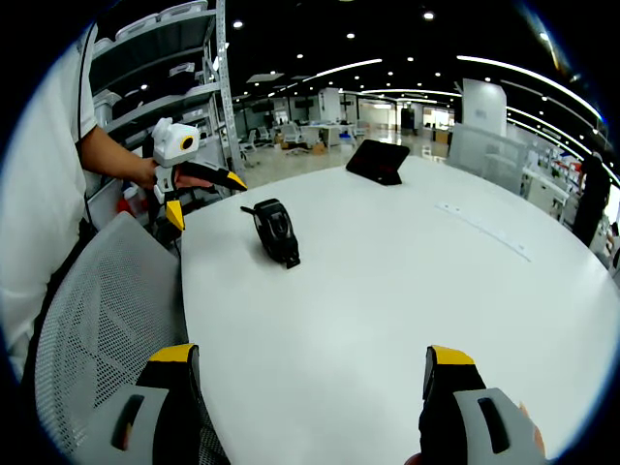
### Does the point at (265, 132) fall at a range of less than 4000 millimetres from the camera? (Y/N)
N

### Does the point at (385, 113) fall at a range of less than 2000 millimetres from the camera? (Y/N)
N

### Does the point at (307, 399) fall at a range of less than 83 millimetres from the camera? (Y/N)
N

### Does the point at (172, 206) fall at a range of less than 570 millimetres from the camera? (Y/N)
Y

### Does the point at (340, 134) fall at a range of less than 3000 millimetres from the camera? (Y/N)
N

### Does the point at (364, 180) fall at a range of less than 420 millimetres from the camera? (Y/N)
N

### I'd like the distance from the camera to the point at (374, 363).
175 millimetres

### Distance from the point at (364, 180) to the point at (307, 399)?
558 millimetres

